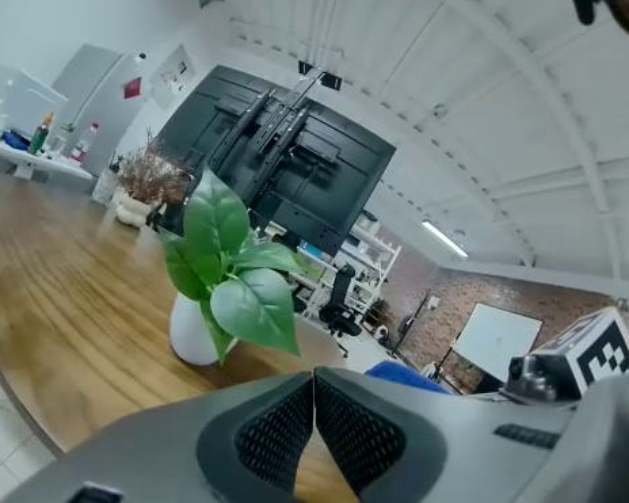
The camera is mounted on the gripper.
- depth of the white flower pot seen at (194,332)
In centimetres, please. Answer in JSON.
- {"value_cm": 19.3}
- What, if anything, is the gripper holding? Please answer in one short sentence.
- The gripper is not holding anything.
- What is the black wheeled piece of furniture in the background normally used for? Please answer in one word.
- Sitting
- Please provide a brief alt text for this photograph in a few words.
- Tilted gripper view of a leafy plant on a wooden table
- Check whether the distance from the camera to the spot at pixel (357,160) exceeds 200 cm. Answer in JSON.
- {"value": false}
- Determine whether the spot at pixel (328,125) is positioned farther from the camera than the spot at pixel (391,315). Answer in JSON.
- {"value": false}
